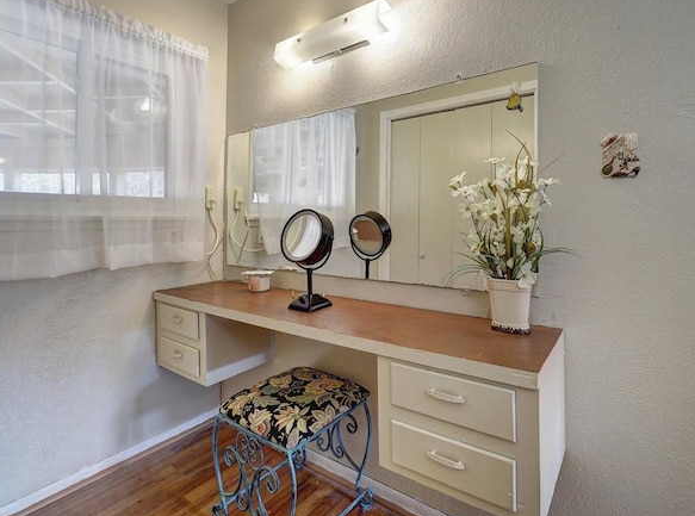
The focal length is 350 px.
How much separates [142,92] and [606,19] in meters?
1.75

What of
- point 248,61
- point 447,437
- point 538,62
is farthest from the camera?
point 248,61

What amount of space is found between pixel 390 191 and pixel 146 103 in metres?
1.16

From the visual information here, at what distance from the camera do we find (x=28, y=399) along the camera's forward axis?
140 centimetres

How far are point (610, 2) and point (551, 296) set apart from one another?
0.87 m

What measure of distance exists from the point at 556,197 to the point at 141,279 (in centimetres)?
176

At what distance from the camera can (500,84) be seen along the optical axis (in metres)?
1.15

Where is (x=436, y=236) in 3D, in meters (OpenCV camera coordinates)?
(0.34, -0.08, 1.31)

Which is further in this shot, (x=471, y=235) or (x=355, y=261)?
(x=355, y=261)

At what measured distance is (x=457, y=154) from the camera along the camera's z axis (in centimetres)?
125

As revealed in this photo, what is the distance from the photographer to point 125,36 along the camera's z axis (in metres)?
1.51

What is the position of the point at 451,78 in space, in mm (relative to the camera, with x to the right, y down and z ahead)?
(377, -654, 1251)

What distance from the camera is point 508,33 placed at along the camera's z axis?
3.72 ft

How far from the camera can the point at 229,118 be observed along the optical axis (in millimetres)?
2016

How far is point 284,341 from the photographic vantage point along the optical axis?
1779mm

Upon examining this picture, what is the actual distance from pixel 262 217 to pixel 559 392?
151 centimetres

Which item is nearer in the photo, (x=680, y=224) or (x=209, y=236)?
(x=680, y=224)

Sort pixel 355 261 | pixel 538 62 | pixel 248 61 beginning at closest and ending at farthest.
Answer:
pixel 538 62
pixel 355 261
pixel 248 61

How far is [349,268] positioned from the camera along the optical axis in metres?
1.55

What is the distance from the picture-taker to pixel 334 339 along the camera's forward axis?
1054 mm

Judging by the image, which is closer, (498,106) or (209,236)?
(498,106)

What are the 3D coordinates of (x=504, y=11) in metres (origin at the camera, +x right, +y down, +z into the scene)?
(0.52, -0.82, 1.14)

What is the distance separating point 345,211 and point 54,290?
4.01 feet
